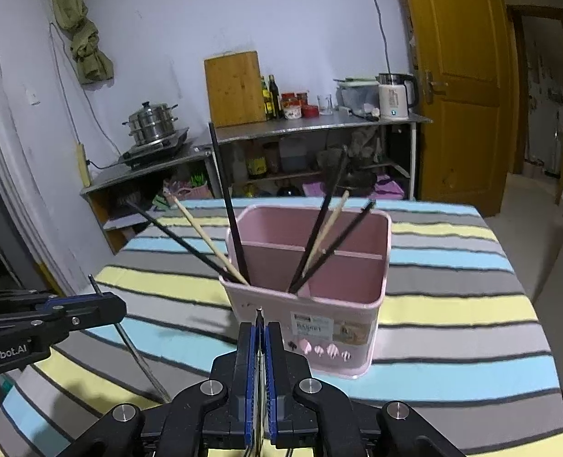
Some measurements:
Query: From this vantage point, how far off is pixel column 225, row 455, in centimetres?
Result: Estimated at 19.1 cm.
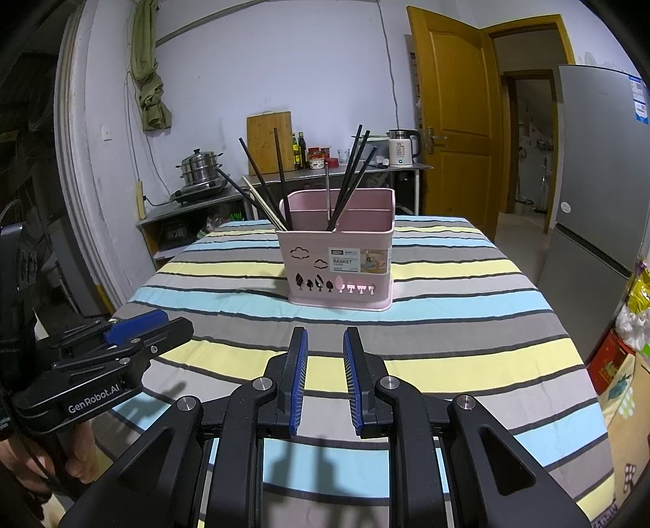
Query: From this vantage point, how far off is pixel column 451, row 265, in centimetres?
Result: Estimated at 38.3 cm.
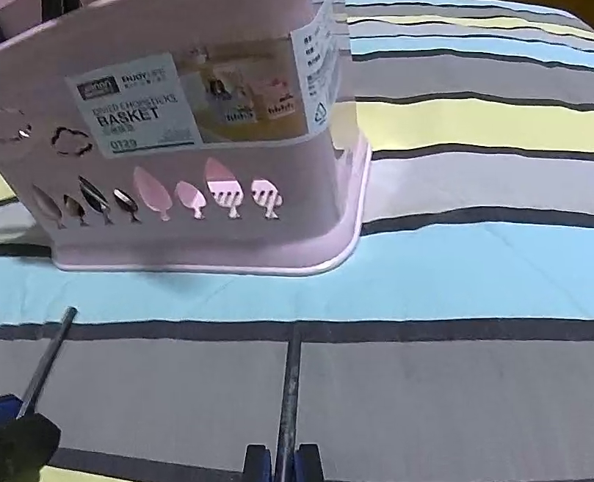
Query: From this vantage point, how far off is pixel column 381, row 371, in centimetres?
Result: Estimated at 13.0 cm.
